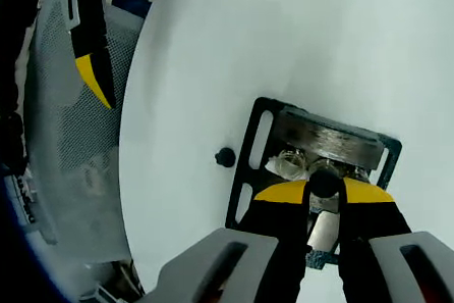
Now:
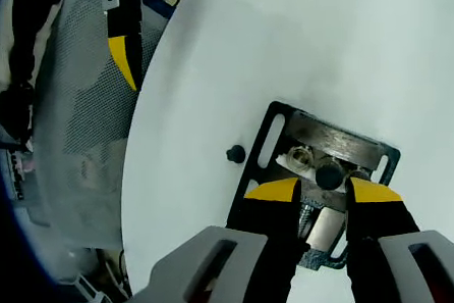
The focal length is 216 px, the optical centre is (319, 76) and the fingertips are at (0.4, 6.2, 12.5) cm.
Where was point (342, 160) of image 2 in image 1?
[338, 162]
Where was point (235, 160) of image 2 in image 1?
[225, 164]
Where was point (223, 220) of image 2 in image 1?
[221, 224]
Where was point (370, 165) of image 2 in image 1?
[368, 165]
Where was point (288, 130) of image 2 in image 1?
[276, 131]
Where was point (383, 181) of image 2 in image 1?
[383, 177]
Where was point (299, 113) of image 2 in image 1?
[287, 112]
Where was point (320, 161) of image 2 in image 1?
[313, 164]
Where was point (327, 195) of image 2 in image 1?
[324, 200]
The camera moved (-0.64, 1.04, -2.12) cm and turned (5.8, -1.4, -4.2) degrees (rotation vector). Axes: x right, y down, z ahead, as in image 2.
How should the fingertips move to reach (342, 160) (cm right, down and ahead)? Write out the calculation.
In image 1: (338, 162)
Lens distortion: small
Corrected for the turn = (338, 162) rotated by (-5.8, 1.4, 4.2) degrees = (337, 190)
Shift in y = 190 - 160 = 30 px
Pixels from centre = 190 - 76 = 114 px
Depth = (focal length * move down - pixels from centre * move ahead) / shift = (216 * 1.04 - 114 * (-2.12)) / 30 = (224.64 - (-241.68)) / 30 = 466.32 / 30 = 15.5 cm
Right of the camera: about 1.8 cm
Down from the camera: about 6.4 cm
Offset = (right, down, depth) - fingertips = (1.8, 6.4, 15.5) - (0.4, 6.2, 12.5) = (1.4, 0.2, 3.0) cm
Between the fingers? no
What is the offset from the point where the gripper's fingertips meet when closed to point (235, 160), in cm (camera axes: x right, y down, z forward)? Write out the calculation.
In image 1: (225, 164)
Lens distortion: too large to triangulate
Depth by eye: about 18.9 cm
Right of the camera: about -8.1 cm
Down from the camera: about 8.2 cm
Offset = (right, down, depth) - fingertips = (-8.1, 8.2, 18.9) - (0.4, 6.2, 12.5) = (-8.5, 2.0, 6.4) cm
Between the fingers? no
